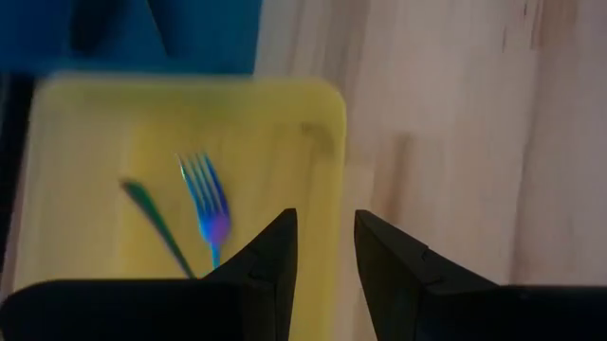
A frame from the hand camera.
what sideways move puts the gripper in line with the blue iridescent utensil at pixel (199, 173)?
9.0 centimeters to the left
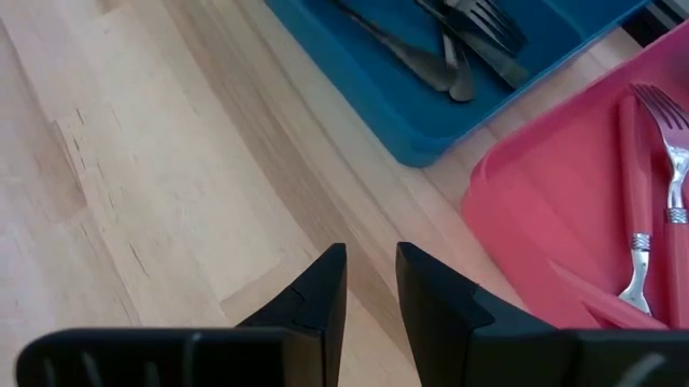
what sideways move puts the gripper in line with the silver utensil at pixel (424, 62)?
4.7 centimeters to the right
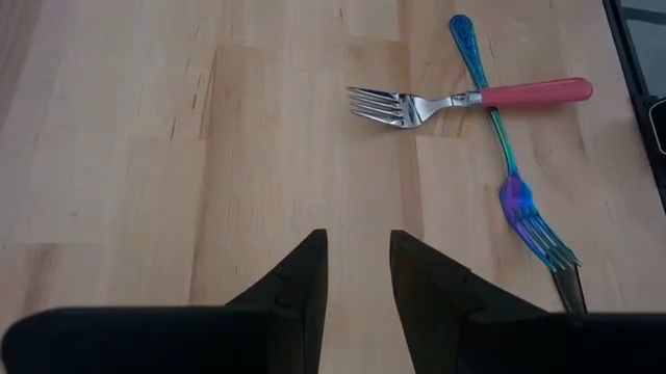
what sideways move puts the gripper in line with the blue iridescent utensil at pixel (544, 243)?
12.5 centimeters to the right
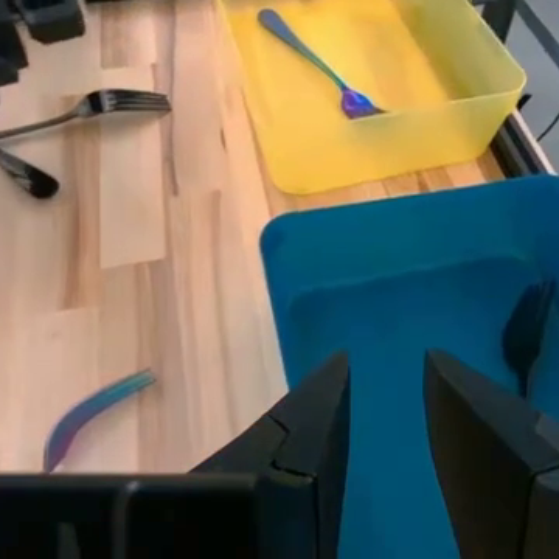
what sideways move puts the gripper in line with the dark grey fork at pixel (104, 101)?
20.1 centimeters to the left
